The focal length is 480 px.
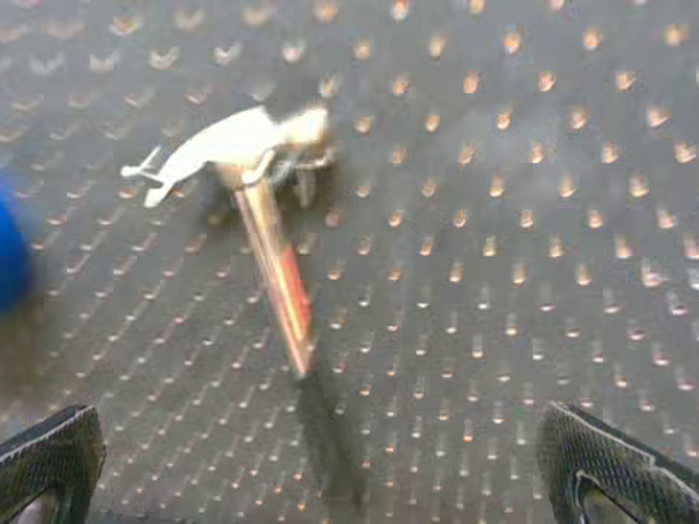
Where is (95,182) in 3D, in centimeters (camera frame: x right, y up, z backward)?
(-11.1, 3.5, -20.2)

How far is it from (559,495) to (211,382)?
0.19m

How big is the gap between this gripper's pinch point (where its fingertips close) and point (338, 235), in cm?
11.1

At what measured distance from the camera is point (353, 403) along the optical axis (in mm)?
239

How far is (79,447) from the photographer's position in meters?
0.09

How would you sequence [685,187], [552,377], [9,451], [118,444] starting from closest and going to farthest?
[9,451], [685,187], [552,377], [118,444]

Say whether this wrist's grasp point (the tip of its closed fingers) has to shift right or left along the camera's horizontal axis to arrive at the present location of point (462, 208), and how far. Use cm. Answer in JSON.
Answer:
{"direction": "right", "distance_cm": 5.0}

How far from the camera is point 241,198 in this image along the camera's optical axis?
0.19 meters

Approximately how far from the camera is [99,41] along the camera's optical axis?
178mm

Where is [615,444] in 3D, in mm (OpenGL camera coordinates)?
(44, -31, -82)

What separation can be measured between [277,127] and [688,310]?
18.1 cm

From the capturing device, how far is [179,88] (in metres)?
0.18

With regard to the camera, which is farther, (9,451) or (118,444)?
(118,444)

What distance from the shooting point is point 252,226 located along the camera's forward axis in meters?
0.20

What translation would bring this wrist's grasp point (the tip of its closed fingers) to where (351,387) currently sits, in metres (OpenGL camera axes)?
(0.007, -0.031, -0.136)

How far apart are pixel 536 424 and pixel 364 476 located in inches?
3.75

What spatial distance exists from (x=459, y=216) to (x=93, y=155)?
0.15 m

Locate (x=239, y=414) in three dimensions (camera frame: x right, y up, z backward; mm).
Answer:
(-59, -81, -250)

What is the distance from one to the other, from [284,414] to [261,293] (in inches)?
2.85

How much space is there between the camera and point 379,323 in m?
0.22

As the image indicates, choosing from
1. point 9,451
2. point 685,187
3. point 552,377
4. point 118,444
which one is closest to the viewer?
point 9,451

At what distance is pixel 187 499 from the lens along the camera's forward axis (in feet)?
0.94

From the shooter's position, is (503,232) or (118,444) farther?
(118,444)

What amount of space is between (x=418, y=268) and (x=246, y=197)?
77 mm

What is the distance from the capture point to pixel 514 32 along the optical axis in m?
0.17

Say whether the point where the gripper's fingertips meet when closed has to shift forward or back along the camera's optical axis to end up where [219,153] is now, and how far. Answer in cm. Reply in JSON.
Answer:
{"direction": "forward", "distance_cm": 8.2}

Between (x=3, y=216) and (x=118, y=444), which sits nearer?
(x=3, y=216)
